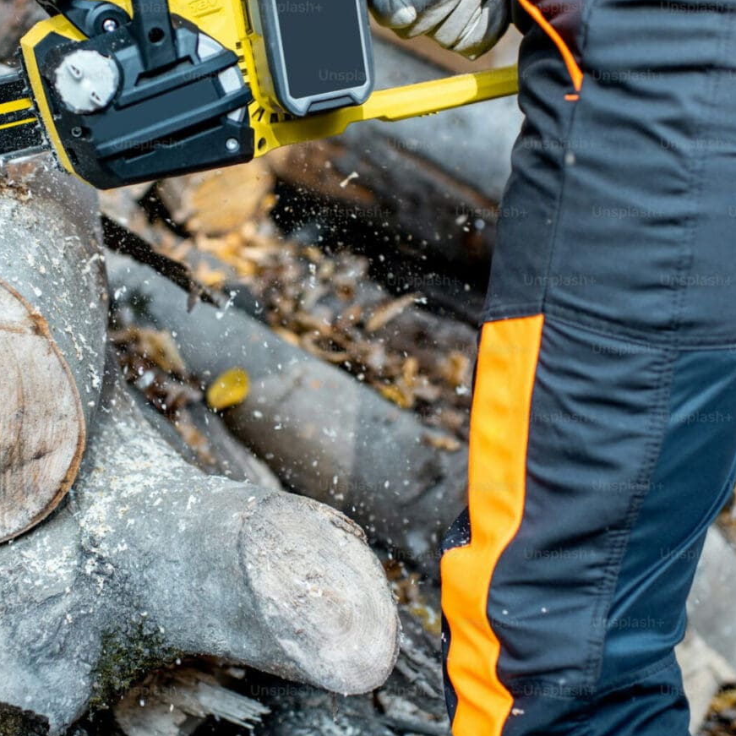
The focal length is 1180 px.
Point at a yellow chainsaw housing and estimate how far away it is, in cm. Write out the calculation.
Position in the image: (237, 35)
Opposite edges: (33, 28), (512, 93)
Span in pixels = √((512 − 33)² + (93 − 28)²) = 483 px
Real span ≈ 36.0 cm
Depth = focal length × real span ÷ span in pixels = 1180 × 36.0 ÷ 483 = 88.0 cm
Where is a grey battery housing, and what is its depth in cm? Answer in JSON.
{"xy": [308, 14], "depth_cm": 83.9}
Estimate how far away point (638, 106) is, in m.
0.72
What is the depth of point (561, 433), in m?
0.74
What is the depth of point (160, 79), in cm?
83.8
